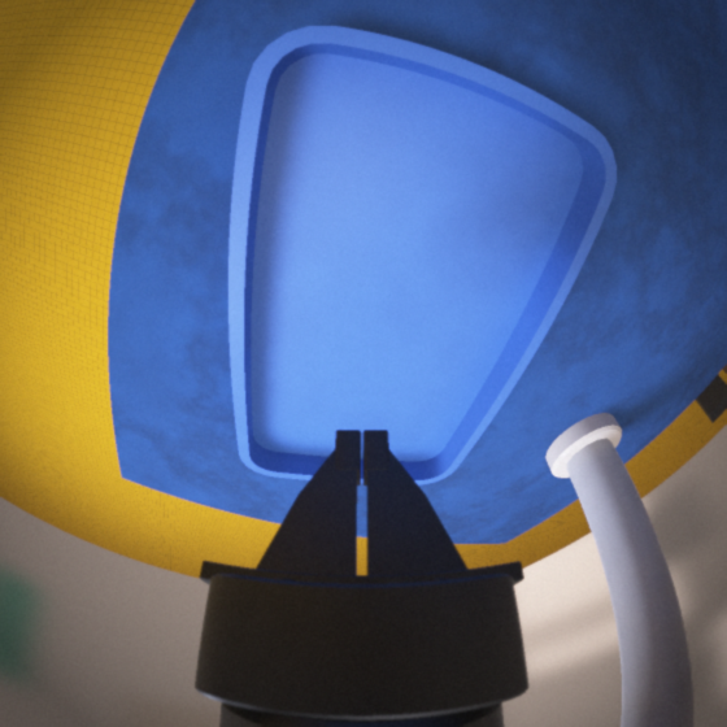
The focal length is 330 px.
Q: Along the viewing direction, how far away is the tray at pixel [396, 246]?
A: 15.6 cm.
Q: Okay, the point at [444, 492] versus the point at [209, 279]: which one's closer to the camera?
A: The point at [209, 279].
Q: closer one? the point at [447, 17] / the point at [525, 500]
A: The point at [447, 17].
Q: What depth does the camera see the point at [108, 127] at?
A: 52.4 cm.
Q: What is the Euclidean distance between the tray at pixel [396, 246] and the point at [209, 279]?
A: 10.0 cm.
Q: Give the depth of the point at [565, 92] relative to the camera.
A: 10.3 cm.
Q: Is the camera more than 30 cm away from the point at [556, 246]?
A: No.
